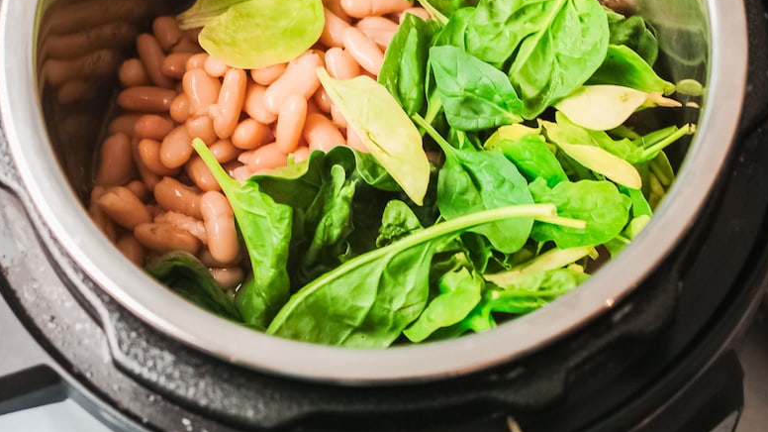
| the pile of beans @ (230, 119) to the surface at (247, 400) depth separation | 12 centimeters |
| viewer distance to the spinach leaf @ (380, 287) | 59 centimeters |
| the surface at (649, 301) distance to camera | 55 centimeters |
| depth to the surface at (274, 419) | 53 centimeters |
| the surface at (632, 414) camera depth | 55 centimeters |
